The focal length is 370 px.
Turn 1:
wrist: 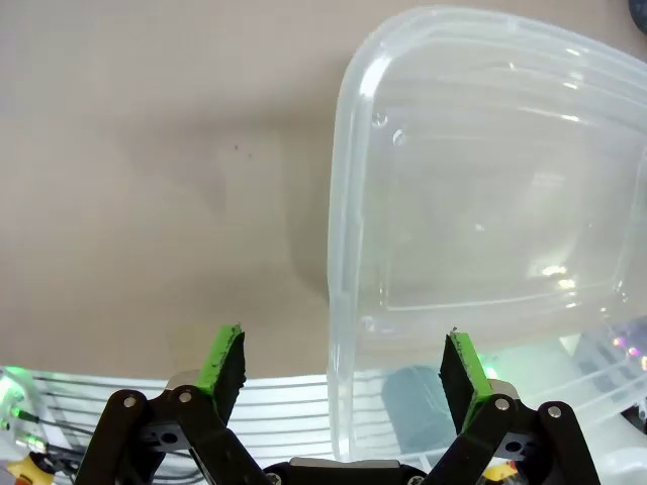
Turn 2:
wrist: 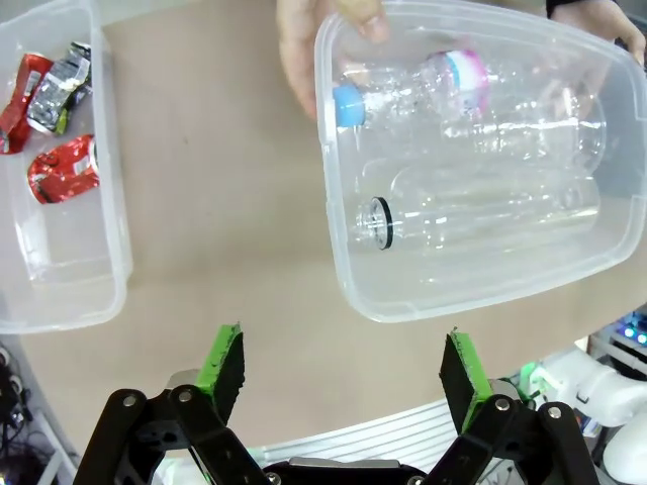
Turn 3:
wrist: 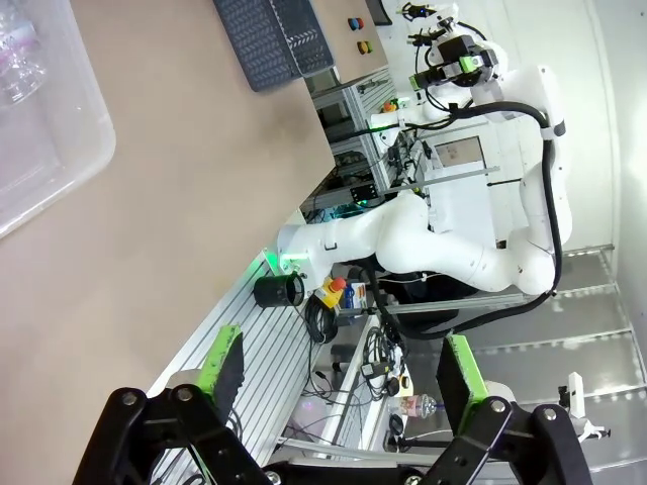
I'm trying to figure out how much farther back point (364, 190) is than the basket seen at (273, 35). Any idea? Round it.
57 inches
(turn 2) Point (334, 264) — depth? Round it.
17 inches
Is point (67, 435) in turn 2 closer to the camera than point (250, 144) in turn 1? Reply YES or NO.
NO
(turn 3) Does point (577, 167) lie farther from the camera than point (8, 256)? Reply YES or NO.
YES
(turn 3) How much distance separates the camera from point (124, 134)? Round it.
18 inches
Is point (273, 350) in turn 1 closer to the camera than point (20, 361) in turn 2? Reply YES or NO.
YES
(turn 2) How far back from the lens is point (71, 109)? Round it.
13 inches
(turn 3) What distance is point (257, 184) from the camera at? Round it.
29 inches
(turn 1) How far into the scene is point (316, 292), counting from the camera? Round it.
9 inches
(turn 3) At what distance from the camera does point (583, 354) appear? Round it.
95 inches
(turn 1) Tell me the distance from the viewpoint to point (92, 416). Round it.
16 inches
